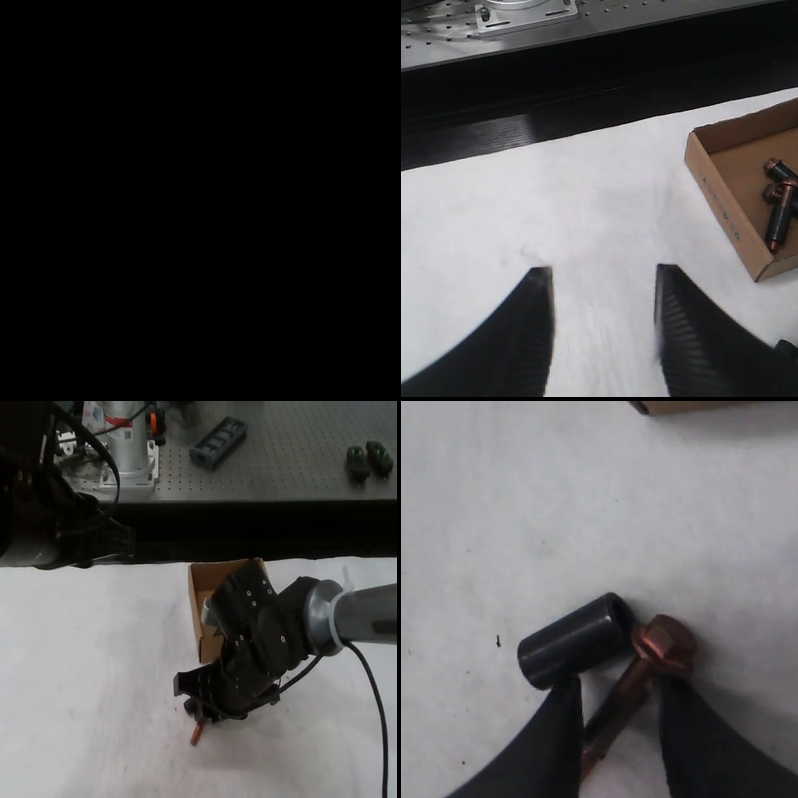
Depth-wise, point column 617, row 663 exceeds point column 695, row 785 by 4 centimeters.
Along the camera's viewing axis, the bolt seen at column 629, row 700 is 11 centimeters out.
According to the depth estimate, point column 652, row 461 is 11 centimeters from the camera.
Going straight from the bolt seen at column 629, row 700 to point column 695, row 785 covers 4 centimeters.
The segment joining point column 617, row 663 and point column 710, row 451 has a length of 6 centimeters.
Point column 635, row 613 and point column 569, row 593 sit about 2 centimeters from each other.
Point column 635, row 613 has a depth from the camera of 12 centimeters.
